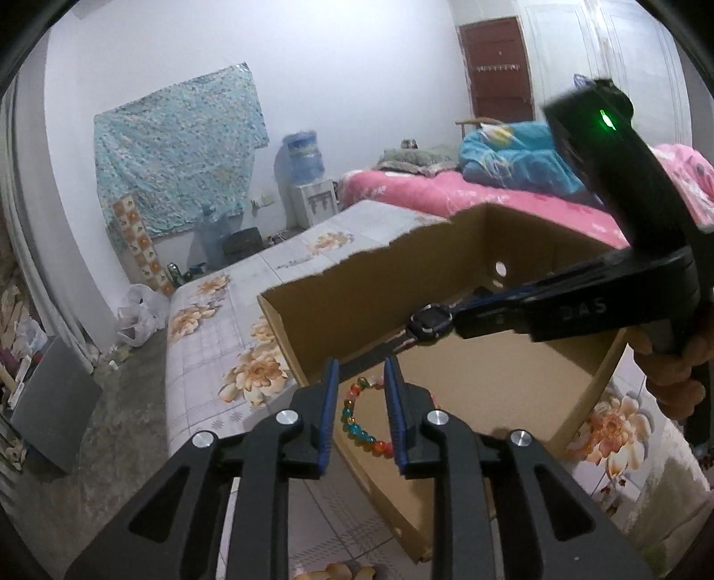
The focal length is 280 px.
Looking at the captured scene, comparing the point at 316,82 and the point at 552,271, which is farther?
the point at 316,82

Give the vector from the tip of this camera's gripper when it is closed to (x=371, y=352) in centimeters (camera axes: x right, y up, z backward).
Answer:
(1.5, -2.1, -16.3)

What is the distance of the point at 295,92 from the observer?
1551 mm

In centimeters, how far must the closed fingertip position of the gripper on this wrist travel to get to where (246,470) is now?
8.1

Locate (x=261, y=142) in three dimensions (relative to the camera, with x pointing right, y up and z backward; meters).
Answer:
(-0.687, 1.133, -1.641)

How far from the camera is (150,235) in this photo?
150.3 centimetres

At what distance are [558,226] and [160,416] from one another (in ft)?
4.097

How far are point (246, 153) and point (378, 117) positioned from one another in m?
1.125

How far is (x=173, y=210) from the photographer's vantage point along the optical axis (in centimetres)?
153.8

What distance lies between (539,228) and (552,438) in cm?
22.6

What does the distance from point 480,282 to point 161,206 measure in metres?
2.004

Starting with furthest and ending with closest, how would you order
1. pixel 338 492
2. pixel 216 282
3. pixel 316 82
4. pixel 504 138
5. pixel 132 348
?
pixel 316 82, pixel 132 348, pixel 504 138, pixel 216 282, pixel 338 492

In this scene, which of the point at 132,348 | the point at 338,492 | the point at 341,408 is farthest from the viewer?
the point at 132,348

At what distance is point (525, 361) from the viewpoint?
0.779 feet

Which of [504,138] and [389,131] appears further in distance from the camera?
[389,131]

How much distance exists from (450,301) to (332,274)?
0.167m

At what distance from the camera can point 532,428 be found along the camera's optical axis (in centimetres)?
18.2

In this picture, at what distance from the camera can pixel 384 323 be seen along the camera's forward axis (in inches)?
12.48

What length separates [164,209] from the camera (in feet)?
4.898

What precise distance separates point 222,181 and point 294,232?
26.71 inches

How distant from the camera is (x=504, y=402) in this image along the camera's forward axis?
210mm

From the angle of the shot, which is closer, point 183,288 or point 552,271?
point 552,271

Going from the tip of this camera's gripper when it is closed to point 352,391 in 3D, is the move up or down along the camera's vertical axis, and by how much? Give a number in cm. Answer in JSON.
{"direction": "down", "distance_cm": 5.2}

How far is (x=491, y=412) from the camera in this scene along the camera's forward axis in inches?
8.08

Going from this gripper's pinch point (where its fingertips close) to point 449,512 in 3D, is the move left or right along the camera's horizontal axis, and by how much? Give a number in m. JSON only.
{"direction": "right", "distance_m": 0.020}

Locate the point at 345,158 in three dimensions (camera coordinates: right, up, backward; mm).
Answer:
(-95, 1141, -1983)

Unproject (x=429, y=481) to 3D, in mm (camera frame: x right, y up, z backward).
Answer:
(55, -137, -171)
